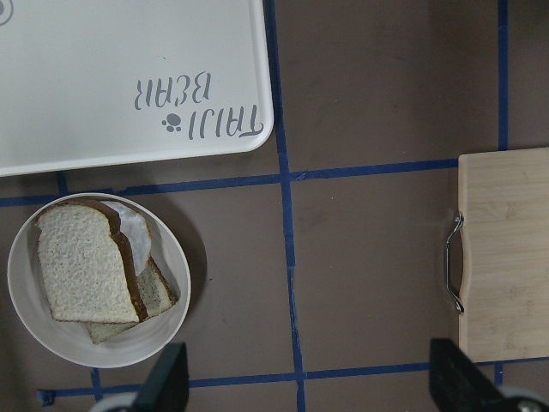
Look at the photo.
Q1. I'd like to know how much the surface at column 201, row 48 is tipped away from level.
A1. 0 degrees

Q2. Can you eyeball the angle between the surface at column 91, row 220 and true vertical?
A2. 75 degrees

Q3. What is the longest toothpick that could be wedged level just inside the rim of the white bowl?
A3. 7 in

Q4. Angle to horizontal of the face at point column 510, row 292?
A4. 1 degree

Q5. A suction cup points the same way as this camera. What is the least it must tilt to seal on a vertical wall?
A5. 80 degrees

